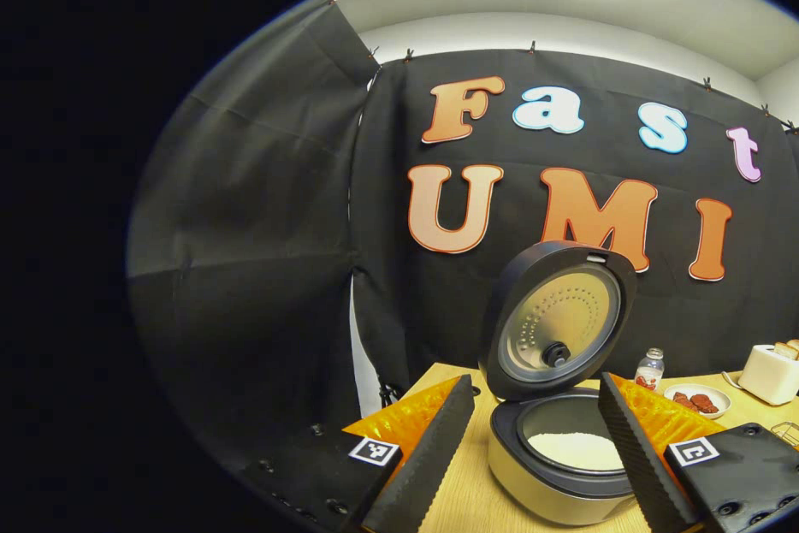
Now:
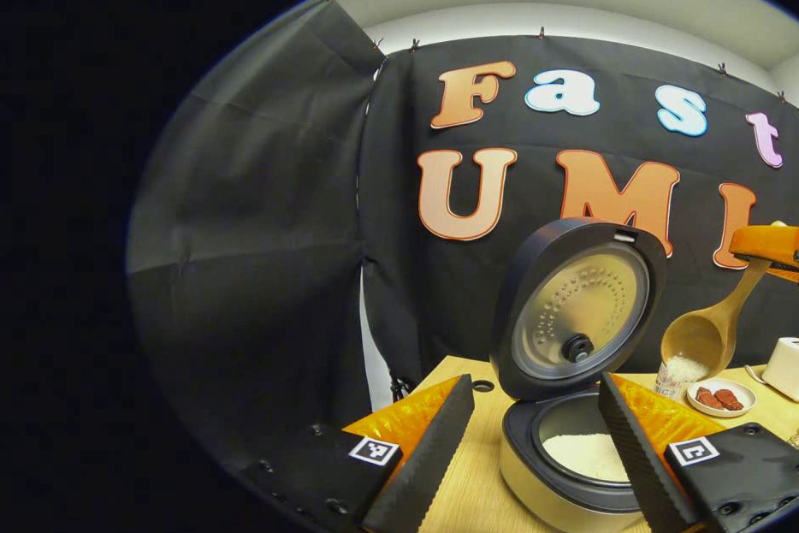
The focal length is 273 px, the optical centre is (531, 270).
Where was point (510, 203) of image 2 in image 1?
[495, 218]
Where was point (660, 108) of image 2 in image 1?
[642, 125]
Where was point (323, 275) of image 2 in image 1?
[316, 284]
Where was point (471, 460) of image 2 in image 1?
[461, 459]
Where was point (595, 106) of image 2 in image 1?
[580, 124]
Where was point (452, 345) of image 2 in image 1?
[438, 352]
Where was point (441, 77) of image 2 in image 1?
[433, 91]
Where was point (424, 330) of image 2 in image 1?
[411, 338]
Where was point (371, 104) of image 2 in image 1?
[364, 116]
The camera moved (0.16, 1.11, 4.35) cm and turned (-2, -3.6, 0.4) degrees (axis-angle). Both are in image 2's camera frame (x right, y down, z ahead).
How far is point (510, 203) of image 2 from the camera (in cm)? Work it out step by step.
Match in image 1: (495, 218)
Lens distortion: too large to triangulate
Estimated depth ~ 70.8 cm
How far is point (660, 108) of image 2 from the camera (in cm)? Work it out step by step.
Match in image 1: (642, 125)
Lens distortion: too large to triangulate
Estimated depth ~ 63.8 cm
